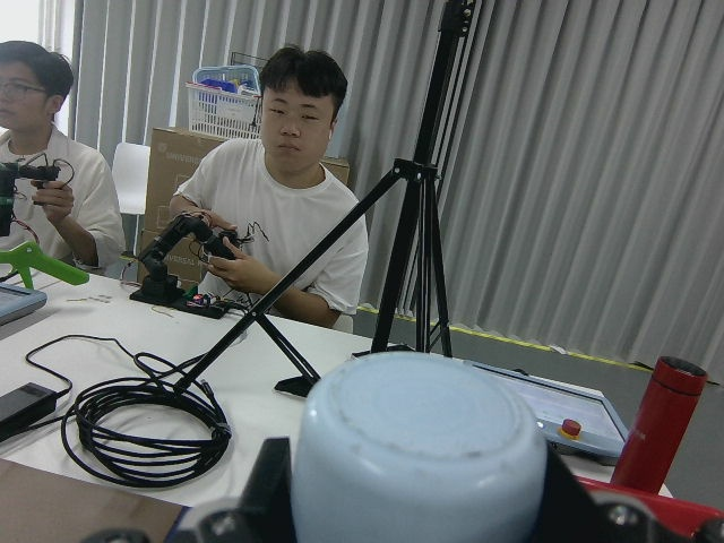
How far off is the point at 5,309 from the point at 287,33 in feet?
8.835

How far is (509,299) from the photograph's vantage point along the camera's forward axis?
3.471 meters

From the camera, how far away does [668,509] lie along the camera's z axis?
710mm

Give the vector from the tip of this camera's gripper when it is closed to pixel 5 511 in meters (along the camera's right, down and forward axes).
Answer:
(-0.320, 0.149, 0.287)

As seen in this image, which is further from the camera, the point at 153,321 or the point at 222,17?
the point at 222,17

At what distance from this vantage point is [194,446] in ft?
2.148

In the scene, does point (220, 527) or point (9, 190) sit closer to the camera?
point (220, 527)

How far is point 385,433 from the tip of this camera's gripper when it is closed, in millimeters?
53

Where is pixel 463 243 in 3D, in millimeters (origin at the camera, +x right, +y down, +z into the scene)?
(637, -180, 3395)

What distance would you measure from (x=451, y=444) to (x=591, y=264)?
3.529 m

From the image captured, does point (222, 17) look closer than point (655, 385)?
No

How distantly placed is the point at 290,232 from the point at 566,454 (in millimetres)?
831

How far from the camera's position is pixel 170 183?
249.3cm

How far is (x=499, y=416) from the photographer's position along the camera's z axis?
0.405ft

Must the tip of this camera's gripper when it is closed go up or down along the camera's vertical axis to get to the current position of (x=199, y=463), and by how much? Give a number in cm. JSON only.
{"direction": "down", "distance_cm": 18.2}

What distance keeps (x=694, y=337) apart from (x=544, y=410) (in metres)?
3.082

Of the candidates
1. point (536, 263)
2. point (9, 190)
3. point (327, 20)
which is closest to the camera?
point (9, 190)

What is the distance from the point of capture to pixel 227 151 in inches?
56.10

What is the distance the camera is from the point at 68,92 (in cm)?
155.5

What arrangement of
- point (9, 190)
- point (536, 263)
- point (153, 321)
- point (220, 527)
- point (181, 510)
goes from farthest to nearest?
point (536, 263) > point (9, 190) > point (153, 321) > point (181, 510) > point (220, 527)

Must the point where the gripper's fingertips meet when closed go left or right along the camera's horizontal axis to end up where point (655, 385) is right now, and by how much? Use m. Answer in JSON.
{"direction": "right", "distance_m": 0.396}

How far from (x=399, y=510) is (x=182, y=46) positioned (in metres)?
3.544

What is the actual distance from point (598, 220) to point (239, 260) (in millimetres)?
2656

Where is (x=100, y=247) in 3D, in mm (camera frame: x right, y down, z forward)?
(-767, -71, 1527)

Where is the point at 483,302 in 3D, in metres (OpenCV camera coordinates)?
(0.791, 0.206, 3.492)

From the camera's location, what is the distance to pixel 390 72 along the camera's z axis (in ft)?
10.454

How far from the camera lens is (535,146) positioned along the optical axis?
3.216 m
